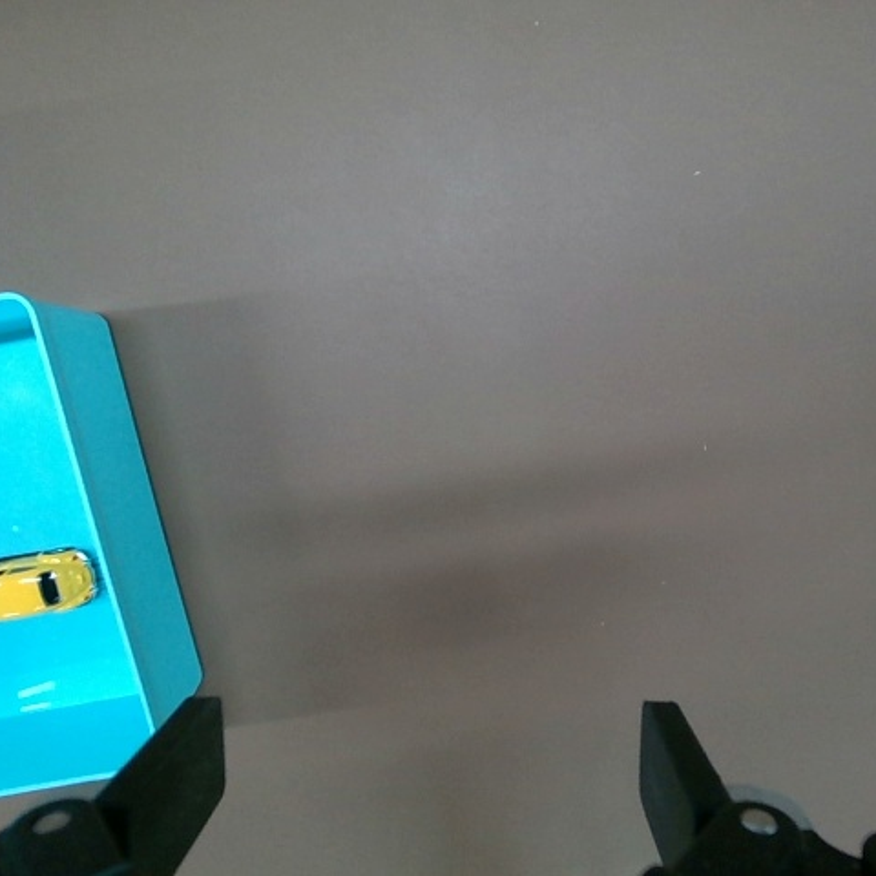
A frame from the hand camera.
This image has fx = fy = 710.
Is the turquoise tray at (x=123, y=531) inside 22 cm of the manipulator's finger tips? No.
